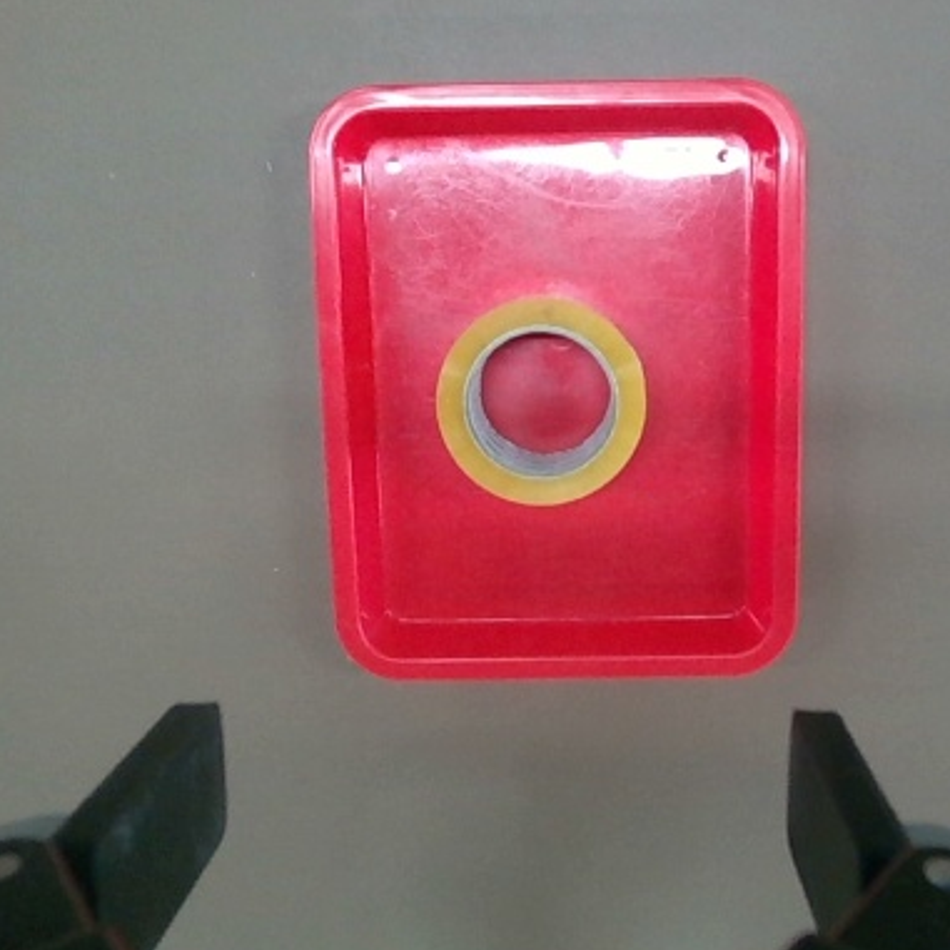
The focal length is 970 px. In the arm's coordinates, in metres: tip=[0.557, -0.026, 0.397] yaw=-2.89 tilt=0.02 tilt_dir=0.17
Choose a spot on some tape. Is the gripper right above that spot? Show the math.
Tape: pixel (527, 477)
Where the gripper would land: (566, 406)
Gap right in the picture ~ -0.020 m
Gap up in the picture ~ -0.031 m
Picture right, in the arm's axes = (cos(yaw), sin(yaw)) = (cos(-2.89), sin(-2.89)) = (-0.969, -0.249)
Picture up, in the arm's axes = (-sin(yaw), cos(yaw)) = (0.249, -0.969)
Move = gap right * picture right + gap up * picture up = -0.020 * (-0.969, -0.249) + (-0.031) * (0.249, -0.969) = (0.012, 0.035) m
Goal = tip + move = (0.557, -0.026) + (0.012, 0.035) = (0.569, 0.009) m
Distance to move = sqrt(0.012**2 + 0.035**2) = 0.037 m
Lined up (within 0.02 m)? 0.037 >= 0.02, so no
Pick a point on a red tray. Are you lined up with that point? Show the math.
Red tray: pixel (559, 265)
Where the gripper would land: (566, 406)
Gap right in the picture ~ -0.003 m
Gap up in the picture ~ 0.081 m
Picture right, in the arm's axes = (cos(yaw), sin(yaw)) = (cos(-2.89), sin(-2.89)) = (-0.969, -0.249)
Picture up, in the arm's axes = (-sin(yaw), cos(yaw)) = (0.249, -0.969)
Move = gap right * picture right + gap up * picture up = -0.003 * (-0.969, -0.249) + 0.081 * (0.249, -0.969) = (0.023, -0.078) m
Goal = tip + move = (0.557, -0.026) + (0.023, -0.078) = (0.580, -0.104) m
Distance to move = sqrt(0.023**2 + (-0.078)**2) = 0.081 m
Lined up (within 0.02 m)? 0.081 >= 0.02, so no
